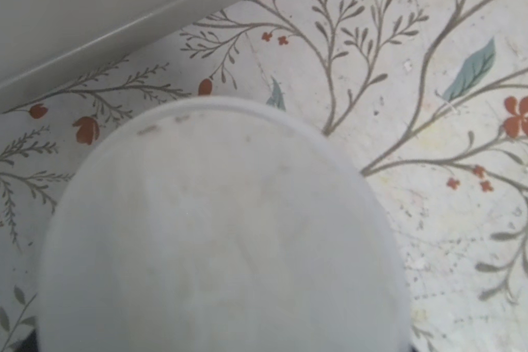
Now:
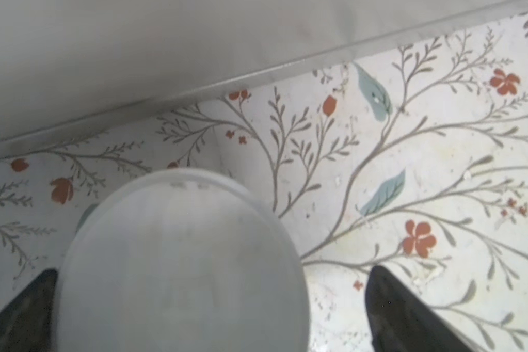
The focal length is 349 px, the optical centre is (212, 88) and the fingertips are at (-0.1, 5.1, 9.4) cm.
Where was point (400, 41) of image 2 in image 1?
out of view
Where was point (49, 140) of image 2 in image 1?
[64, 78]
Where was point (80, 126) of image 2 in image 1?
[92, 56]
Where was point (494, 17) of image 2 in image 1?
out of view
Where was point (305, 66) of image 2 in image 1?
out of view
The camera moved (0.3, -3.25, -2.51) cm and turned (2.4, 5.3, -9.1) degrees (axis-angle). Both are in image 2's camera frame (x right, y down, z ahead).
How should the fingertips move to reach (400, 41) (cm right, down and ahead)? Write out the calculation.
Match in image 1: out of view, so can't triangulate
Depth by eye ≈ 17.7 cm
Right of the camera = (x - centre x) × depth / focal length = (400 - 212) × 17.7 / 349 = 9.5 cm
Down from the camera = (y - centre y) × depth / focal length = (41 - 88) × 17.7 / 349 = -2.4 cm
From the fingertips = (right, down, depth) - fingertips = (9.5, -2.4, 17.7) - (-0.1, 5.1, 9.4) = (9.6, -7.5, 8.3) cm
Between the fingers? no
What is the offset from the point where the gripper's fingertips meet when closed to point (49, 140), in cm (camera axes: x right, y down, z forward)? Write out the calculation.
Match in image 1: (64, 78)
Lens distortion: small
Without the rotation = (64, 78) rotated by (-2.4, -5.3, 9.1) degrees = (27, 66)
Disparity in y = 66 - 140 = -74 px
Pixels from centre = 66 - 88 = -22 px
Depth = (focal length × move down - pixels from centre × move ahead) / disparity = (349 × (-3.25) - (-22) × (-2.51)) / (-74) = (-1134.25 - 55.22) / (-74) = -1189.47 / (-74) = 16.1 cm
Right of the camera ≈ -7.5 cm
Down from the camera ≈ 2.2 cm
From the fingertips = (right, down, depth) - fingertips = (-7.5, 2.2, 16.1) - (-0.1, 5.1, 9.4) = (-7.4, -2.9, 6.7) cm
Between the fingers? no
